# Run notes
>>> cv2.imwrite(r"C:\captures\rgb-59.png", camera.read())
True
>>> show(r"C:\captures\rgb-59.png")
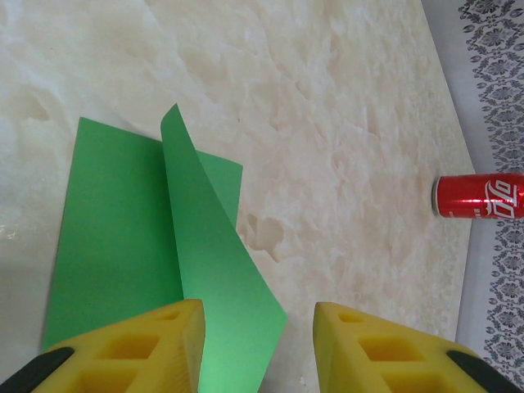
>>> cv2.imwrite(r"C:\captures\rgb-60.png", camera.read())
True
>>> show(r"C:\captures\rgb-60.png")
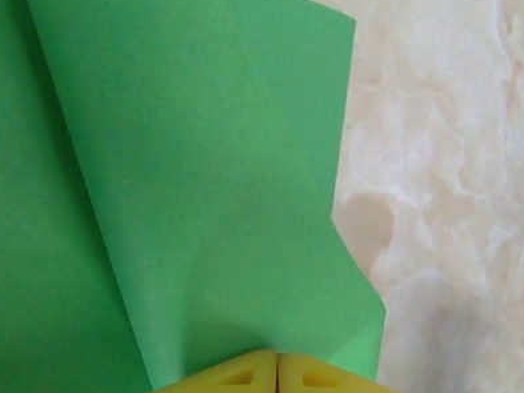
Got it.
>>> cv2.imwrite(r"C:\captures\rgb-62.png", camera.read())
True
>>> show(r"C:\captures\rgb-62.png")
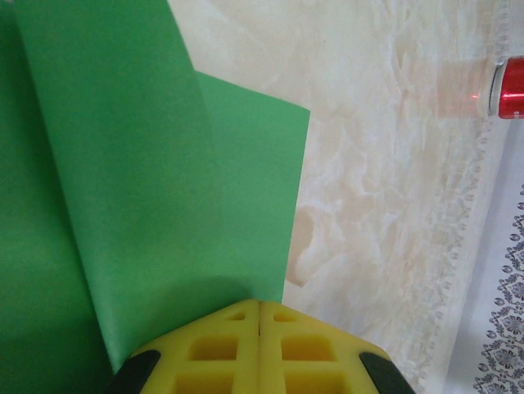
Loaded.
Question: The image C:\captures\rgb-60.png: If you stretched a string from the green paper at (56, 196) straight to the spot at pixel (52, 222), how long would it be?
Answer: 0.4 cm

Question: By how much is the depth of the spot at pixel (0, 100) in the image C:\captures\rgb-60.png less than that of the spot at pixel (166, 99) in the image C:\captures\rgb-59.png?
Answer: 9.5 cm

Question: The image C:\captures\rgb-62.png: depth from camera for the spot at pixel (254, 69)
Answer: 8.0 cm

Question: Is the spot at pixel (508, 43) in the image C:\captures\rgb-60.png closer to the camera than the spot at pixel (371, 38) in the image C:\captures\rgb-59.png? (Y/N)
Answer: Y

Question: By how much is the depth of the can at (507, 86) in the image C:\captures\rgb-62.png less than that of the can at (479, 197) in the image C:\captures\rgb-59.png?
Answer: 10.9 cm

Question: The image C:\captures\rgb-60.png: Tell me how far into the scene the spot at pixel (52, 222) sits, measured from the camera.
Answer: 8.1 cm

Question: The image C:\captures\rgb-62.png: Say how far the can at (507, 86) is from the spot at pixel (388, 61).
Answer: 29.4 cm

